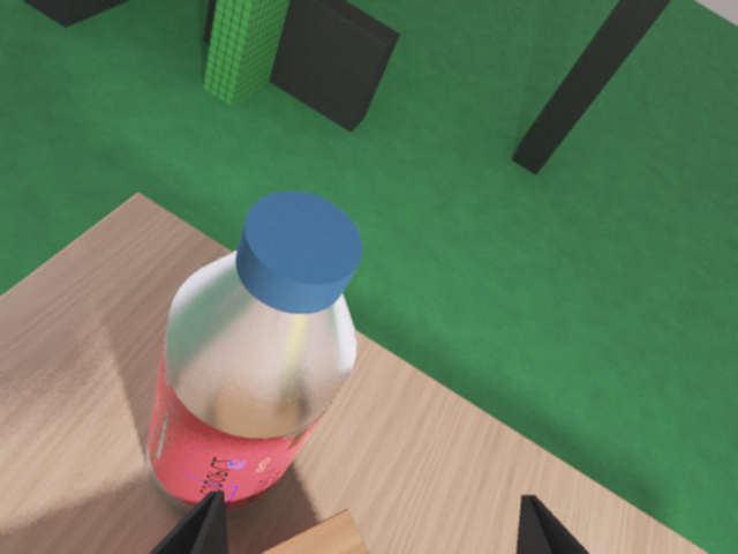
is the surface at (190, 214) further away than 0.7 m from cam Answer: Yes.
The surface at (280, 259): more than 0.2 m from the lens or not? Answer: No.
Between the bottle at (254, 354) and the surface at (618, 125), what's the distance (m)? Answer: 2.46 m.
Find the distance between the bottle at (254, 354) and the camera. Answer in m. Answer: 0.15 m.
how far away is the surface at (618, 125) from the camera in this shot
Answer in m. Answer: 2.30 m.
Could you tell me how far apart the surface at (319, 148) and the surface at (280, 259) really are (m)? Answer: 1.49 m.
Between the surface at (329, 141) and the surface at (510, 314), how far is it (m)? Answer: 0.68 m.
